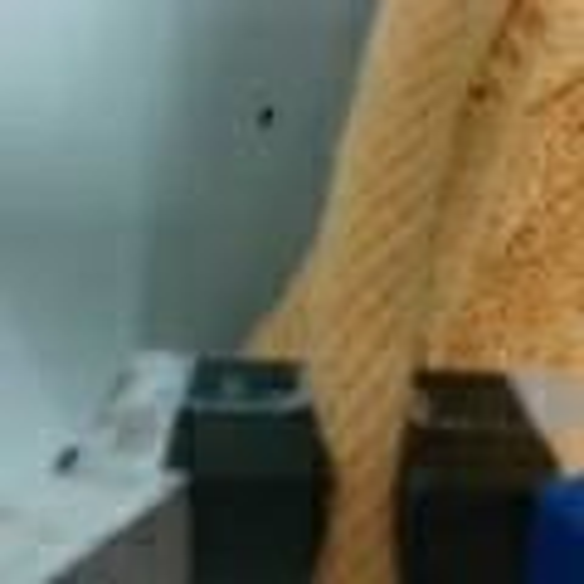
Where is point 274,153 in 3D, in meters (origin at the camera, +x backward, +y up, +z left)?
(-0.130, 0.029, 0.007)

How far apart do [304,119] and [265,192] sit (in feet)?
0.05

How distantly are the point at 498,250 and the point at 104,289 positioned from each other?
74 mm

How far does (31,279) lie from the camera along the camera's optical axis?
0.13 metres

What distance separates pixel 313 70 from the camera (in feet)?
0.41

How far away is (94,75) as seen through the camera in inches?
4.87

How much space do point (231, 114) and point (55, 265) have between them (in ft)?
0.13

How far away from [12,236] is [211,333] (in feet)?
0.13

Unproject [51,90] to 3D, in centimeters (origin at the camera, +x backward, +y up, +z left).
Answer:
(-12.4, 3.7, 4.4)

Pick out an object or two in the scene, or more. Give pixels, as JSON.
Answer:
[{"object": "towel", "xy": [401, 245]}]

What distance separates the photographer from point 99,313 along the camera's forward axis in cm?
13.5

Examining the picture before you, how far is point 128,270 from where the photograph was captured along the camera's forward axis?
0.13m

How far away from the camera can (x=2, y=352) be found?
13.6cm

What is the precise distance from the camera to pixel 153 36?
0.403 ft

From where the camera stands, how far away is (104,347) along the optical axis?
0.448 feet
